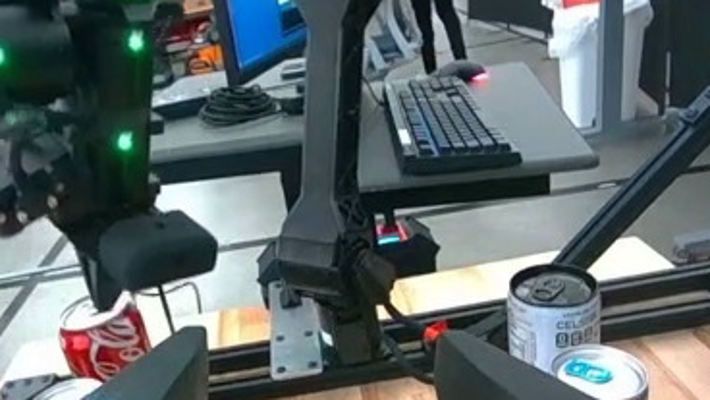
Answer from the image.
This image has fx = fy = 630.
Query: what is distance of the spot at pixel <325, 246> to the camera
Use mm. Roughly is fine.
Result: approx. 532 millimeters
Query: Please report the distance between the lens and the spot at pixel <381, 383>. Use mm. Roughly is fine.
Result: approx. 592 millimeters
Query: Need depth of the spot at pixel <626, 53> from the camera. Use mm. Roughly is fine.
Result: approx. 3436 millimeters
Query: Give me the range from the camera to the spot at pixel <313, 157>. Use mm. Roughly is fine.
Result: approx. 544 millimeters
Query: Camera-to-spot at pixel <276, 118> range? Use mm. Roughly is fine.
Result: approx. 1001 millimeters
Query: The spot at pixel <313, 157> and the spot at pixel <381, 383>: distance? Use mm. Roughly is fine.
Result: approx. 224 millimeters
Query: From the spot at pixel <674, 387>, how far is the spot at pixel <325, 246>? Use mm. Roughly is fine.
Result: approx. 314 millimeters
